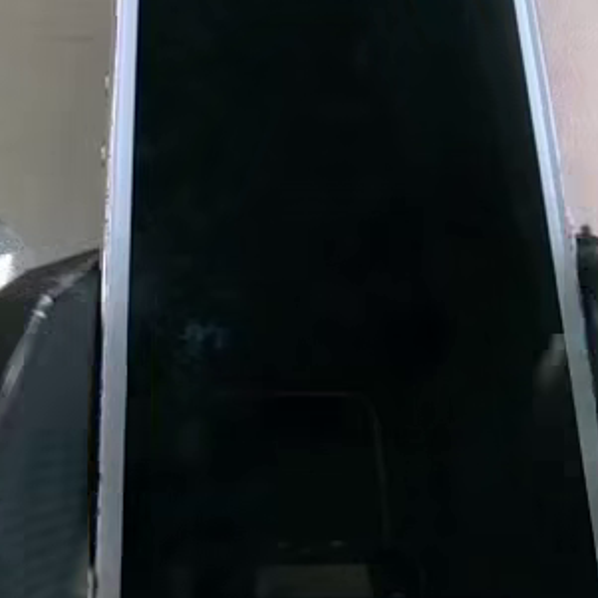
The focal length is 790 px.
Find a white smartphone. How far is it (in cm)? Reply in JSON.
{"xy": [342, 493], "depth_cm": 8.1}
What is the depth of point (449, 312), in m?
0.09
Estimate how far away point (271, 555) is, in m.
0.08
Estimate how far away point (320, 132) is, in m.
0.10
